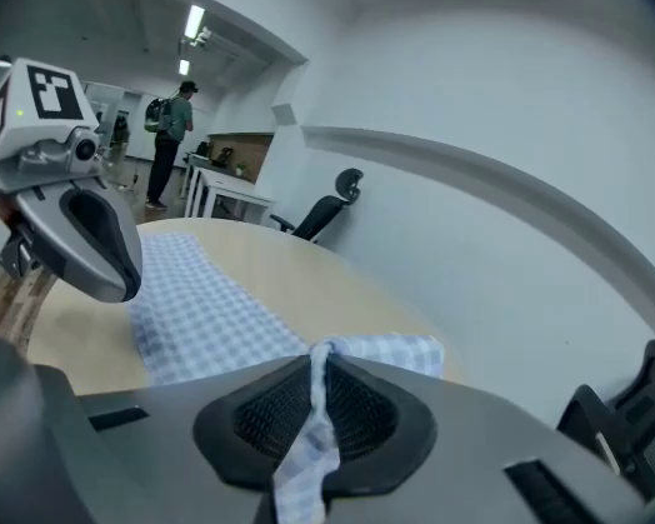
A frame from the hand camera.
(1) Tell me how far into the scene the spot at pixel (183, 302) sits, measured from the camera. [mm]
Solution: 255 mm.
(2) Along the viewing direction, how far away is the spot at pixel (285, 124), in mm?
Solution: 1659 mm.
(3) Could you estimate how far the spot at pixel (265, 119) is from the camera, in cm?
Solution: 215.2 cm.
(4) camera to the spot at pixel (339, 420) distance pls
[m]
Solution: 0.086 m.
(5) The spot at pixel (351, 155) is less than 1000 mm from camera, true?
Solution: No.
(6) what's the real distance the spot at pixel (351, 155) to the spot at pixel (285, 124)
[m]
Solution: 0.913 m.
